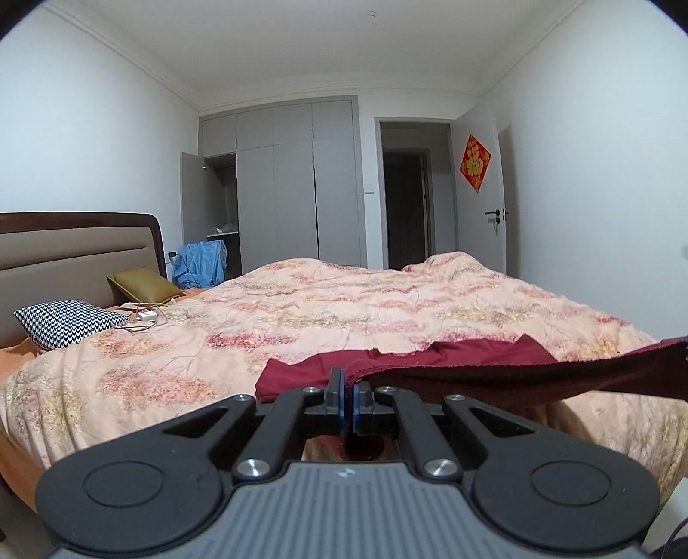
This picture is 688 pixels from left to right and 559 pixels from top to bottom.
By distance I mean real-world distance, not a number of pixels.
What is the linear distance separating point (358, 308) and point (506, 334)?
1.639ft

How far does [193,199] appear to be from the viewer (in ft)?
9.755

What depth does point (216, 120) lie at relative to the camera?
296.4 centimetres

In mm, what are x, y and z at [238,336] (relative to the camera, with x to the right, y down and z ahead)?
(-288, 101, 805)

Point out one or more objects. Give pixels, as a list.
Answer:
- dark red knitted garment [451,361]

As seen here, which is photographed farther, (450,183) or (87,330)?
(450,183)

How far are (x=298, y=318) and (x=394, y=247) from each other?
12.857 feet

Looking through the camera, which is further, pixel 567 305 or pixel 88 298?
pixel 88 298

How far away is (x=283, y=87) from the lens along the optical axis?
2889 mm

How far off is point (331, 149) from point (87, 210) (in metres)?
2.355

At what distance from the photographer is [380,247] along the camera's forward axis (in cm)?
322.3

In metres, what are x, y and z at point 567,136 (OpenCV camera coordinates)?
(1.622, -1.194, 1.720)

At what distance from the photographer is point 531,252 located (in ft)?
8.216

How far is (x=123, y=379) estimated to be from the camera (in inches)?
19.31

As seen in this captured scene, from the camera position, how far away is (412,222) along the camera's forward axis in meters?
4.675

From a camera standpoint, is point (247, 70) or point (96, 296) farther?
point (247, 70)

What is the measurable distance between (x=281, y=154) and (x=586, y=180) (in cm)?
280.8

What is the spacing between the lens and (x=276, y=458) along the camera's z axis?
0.208ft
